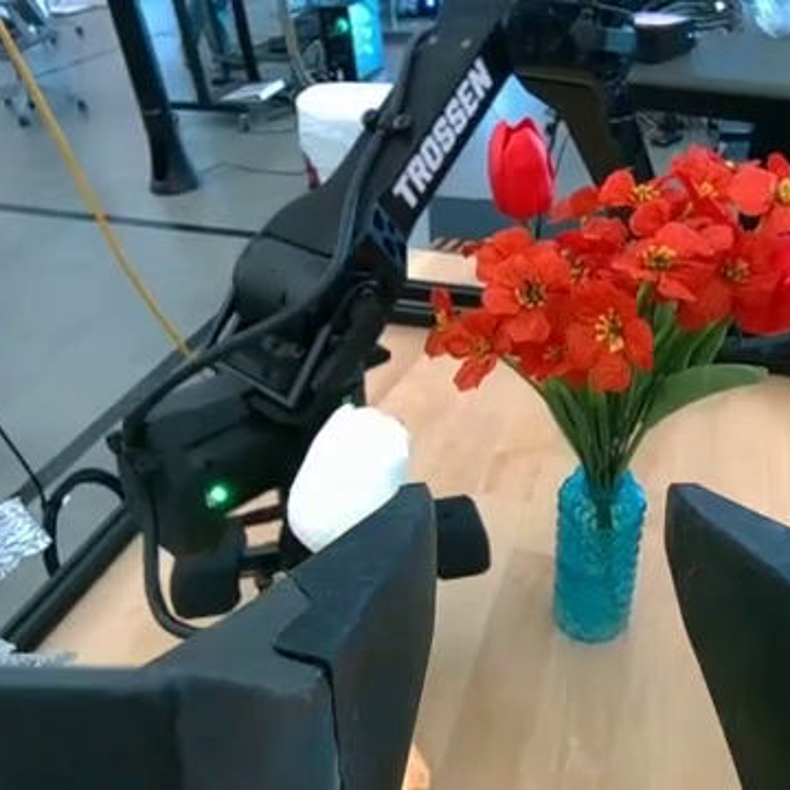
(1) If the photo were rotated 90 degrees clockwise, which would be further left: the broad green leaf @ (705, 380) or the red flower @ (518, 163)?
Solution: the broad green leaf
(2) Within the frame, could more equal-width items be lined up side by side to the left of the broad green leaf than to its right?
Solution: yes
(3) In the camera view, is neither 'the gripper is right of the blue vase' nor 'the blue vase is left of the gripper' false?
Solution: no
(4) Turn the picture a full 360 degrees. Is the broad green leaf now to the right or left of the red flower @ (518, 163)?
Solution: right
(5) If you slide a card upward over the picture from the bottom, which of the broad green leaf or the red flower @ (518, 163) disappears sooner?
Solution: the broad green leaf
